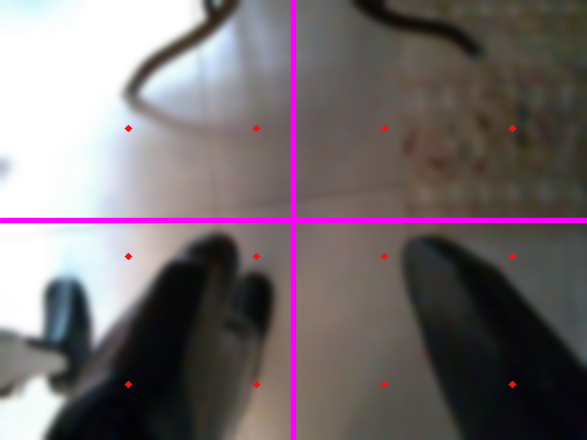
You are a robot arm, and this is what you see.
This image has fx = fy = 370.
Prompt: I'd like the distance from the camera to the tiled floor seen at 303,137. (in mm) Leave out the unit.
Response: 646

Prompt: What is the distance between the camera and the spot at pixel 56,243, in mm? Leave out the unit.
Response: 636

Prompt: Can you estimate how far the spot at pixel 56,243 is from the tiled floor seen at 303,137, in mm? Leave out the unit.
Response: 465

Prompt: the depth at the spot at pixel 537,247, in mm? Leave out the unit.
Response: 649

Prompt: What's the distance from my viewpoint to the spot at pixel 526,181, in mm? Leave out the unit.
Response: 655

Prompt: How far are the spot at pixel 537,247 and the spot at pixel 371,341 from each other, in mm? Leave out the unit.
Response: 337

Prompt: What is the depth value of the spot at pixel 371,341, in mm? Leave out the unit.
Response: 633

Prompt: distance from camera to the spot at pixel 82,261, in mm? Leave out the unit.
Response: 634

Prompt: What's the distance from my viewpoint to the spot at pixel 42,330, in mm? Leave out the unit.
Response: 626

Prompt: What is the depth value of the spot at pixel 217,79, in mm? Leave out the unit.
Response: 647

